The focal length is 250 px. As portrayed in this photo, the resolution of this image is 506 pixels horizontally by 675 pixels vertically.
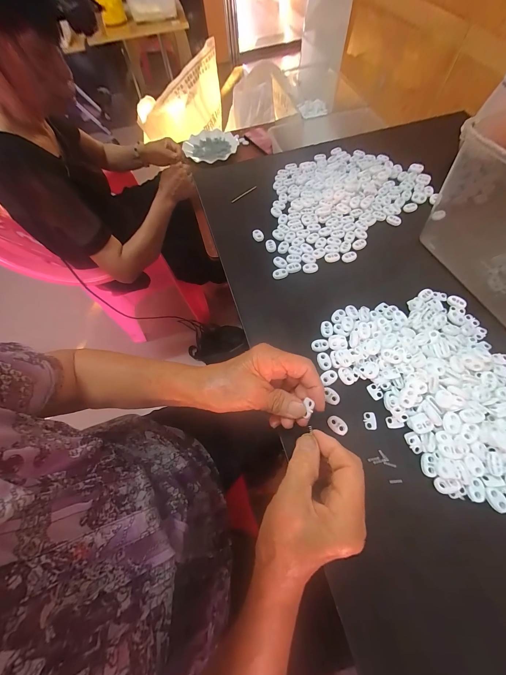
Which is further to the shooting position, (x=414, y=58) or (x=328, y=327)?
(x=414, y=58)

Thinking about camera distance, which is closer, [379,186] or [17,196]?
[379,186]

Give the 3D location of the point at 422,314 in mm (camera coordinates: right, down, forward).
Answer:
(218, -30, 322)

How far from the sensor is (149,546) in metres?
0.226

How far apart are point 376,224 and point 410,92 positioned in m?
1.282

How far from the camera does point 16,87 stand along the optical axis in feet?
1.646

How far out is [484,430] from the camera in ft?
0.842

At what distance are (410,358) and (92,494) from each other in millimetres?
347

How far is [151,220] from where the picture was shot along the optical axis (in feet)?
2.268

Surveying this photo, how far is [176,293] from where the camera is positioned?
3.233ft

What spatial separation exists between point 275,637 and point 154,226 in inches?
31.37

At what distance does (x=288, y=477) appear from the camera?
0.199 meters

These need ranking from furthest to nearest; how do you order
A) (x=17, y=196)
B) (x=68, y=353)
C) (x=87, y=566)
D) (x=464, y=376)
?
1. (x=17, y=196)
2. (x=68, y=353)
3. (x=464, y=376)
4. (x=87, y=566)

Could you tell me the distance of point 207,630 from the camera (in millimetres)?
273

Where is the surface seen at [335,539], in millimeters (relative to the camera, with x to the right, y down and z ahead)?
(55, 136, 169)

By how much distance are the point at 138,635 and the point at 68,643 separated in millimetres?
53

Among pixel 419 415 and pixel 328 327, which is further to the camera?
pixel 328 327

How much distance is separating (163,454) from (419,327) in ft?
1.208

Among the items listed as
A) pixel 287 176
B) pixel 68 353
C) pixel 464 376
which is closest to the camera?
pixel 464 376

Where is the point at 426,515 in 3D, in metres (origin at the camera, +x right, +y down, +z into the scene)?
(0.173, 0.178, 0.251)

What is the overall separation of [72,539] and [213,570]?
18.1 centimetres

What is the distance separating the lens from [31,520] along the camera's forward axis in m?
0.178

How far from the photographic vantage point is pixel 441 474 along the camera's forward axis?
250 mm
